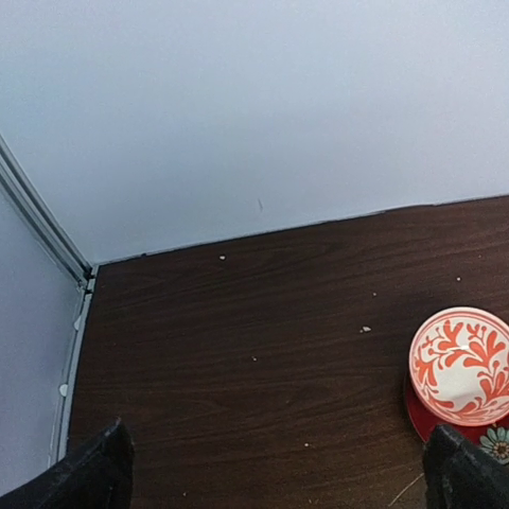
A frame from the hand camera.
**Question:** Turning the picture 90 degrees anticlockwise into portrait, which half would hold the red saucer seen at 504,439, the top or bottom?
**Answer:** top

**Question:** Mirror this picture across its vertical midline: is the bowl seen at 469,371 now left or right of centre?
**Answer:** left

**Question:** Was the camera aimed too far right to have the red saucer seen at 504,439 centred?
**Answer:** no

